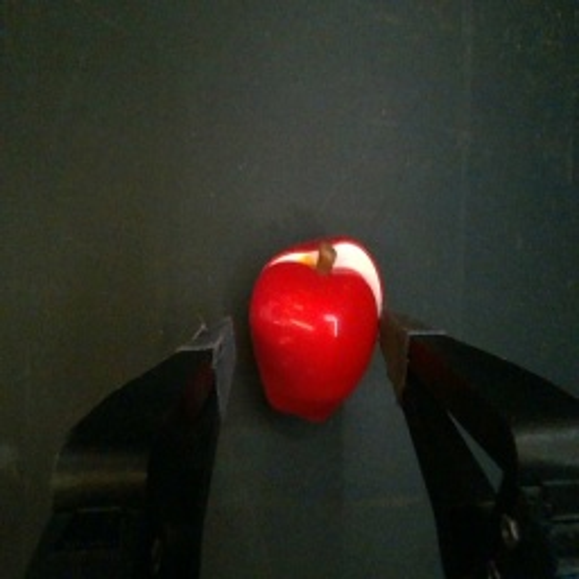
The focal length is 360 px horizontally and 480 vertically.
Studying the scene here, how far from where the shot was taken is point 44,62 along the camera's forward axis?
18.0cm

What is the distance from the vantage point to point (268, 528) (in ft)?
0.610

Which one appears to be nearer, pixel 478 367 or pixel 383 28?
pixel 478 367

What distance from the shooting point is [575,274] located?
8.24 inches

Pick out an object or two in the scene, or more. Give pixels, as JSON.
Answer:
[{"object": "apple", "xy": [315, 331]}]

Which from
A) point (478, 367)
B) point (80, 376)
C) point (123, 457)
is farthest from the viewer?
point (80, 376)

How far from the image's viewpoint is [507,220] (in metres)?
0.205

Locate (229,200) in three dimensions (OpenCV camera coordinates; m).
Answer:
(-0.031, -0.036, 0.188)

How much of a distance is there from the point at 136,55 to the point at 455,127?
178 millimetres

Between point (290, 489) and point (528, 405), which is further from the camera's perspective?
point (290, 489)

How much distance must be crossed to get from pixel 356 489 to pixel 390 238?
0.342 ft

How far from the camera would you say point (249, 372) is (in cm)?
18.7

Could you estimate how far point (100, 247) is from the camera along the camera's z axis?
0.181m

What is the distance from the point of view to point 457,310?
20.0cm

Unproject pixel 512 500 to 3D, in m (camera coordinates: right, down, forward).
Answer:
(0.046, 0.033, 0.073)

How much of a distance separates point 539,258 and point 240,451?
19.0cm

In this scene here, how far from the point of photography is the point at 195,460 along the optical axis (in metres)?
0.110

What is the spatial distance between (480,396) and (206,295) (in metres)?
0.137
